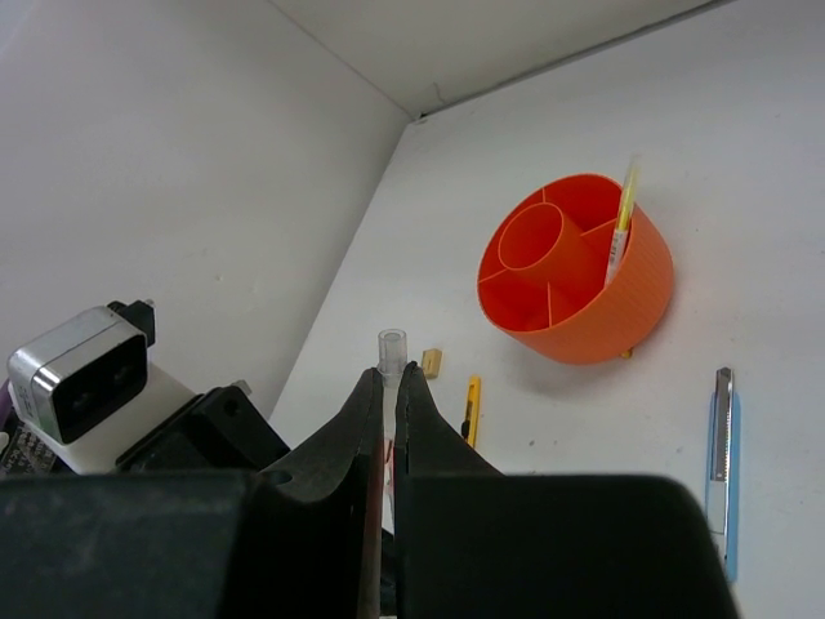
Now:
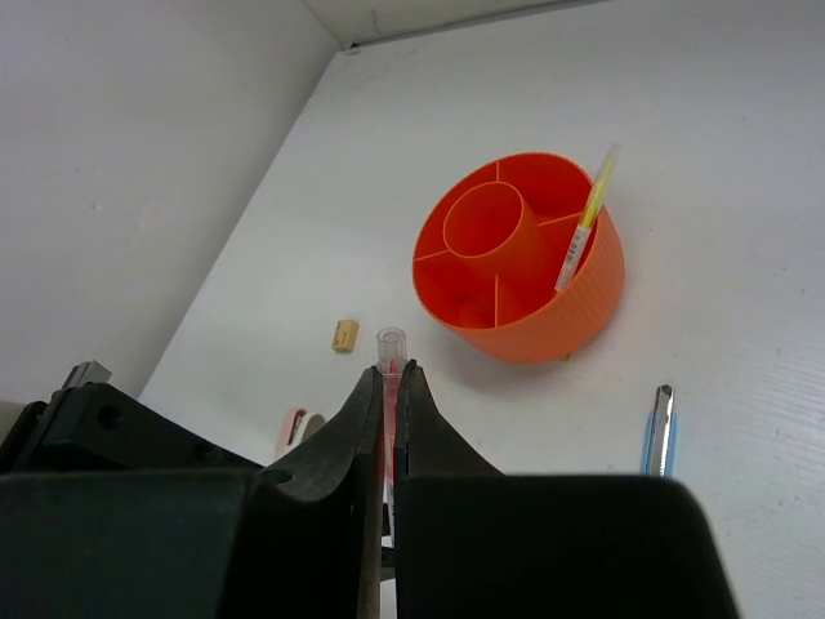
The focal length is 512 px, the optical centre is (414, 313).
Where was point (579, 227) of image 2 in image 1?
[616, 231]
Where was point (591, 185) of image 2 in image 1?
[621, 192]
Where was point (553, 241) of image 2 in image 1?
[597, 247]
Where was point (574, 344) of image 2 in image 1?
[631, 340]
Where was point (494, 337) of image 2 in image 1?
[551, 338]
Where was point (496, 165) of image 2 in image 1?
[542, 191]
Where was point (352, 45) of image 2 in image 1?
[421, 116]
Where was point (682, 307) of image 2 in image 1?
[734, 295]
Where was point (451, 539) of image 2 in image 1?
on the gripper
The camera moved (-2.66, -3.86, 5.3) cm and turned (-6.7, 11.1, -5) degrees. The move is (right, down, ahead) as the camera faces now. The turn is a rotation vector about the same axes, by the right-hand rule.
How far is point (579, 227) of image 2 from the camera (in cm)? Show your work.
Same point in image 1: (616, 231)
Lens distortion: small
Corrected for the turn = (616, 231) rotated by (6.7, -11.1, 5) degrees = (520, 188)
Disparity in x = 520 - 579 = -59 px
Pixels from centre = 520 - 414 = 106 px
Depth = (focal length · move right - pixels from centre · move ahead) / disparity = (512 · (-2.66) - 106 · 5.3) / (-59) = (-1361.92 - 561.8) / (-59) = -1923.72 / (-59) = 32.6 cm
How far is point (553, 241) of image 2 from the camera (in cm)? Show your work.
Same point in image 1: (597, 247)
Lens distortion: small
Corrected for the turn = (597, 247) rotated by (6.7, -11.1, 5) degrees = (501, 201)
Disparity in x = 501 - 553 = -52 px
Pixels from centre = 501 - 414 = 87 px
Depth = (focal length · move right - pixels from centre · move ahead) / disparity = (512 · (-2.66) - 87 · 5.3) / (-52) = (-1361.92 - 461.1) / (-52) = -1823.02 / (-52) = 35.1 cm
